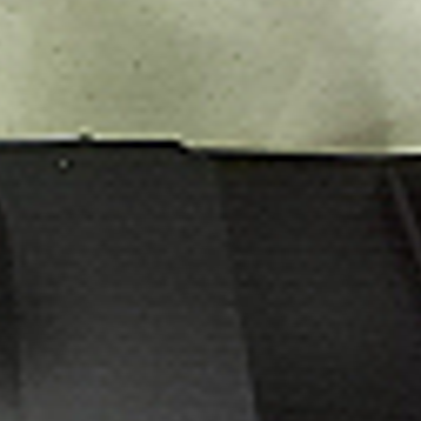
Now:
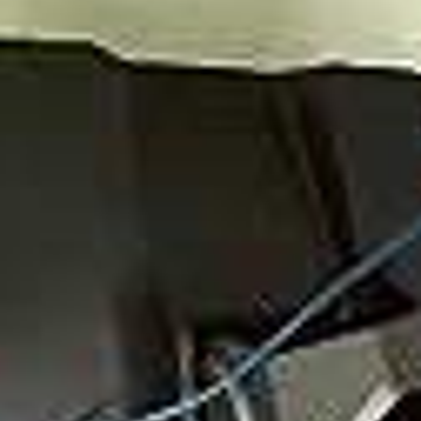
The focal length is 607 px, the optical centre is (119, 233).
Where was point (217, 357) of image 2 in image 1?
out of view
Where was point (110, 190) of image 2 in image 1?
[206, 361]
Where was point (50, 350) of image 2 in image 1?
out of view
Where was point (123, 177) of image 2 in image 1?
[223, 340]
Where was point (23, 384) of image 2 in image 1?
out of view
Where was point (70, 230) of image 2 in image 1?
out of view
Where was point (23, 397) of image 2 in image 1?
out of view
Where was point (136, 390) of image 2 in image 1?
out of view
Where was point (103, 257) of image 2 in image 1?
out of view
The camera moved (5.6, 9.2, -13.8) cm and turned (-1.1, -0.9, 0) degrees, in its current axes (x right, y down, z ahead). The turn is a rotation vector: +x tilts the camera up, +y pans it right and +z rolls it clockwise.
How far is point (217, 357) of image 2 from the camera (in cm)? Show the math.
Match in image 1: out of view, so can't triangulate
Estimated depth ~ 38.0 cm
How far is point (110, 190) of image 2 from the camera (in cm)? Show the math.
Match in image 1: (206, 361)
Lens distortion: small
Corrected for the turn = (206, 361) rotated by (1.1, 0.9, 0) degrees = (215, 349)
Parallax in y = 349 - 190 = 159 px
Pixels from centre = 349 - 233 = 116 px
Depth = (focal length * move down - pixels from centre * move ahead) / parallax = (607 * 9.2 - 116 * (-13.8)) / 159 = (5584.4 - (-1600.8)) / 159 = 7185.2 / 159 = 45.2 cm
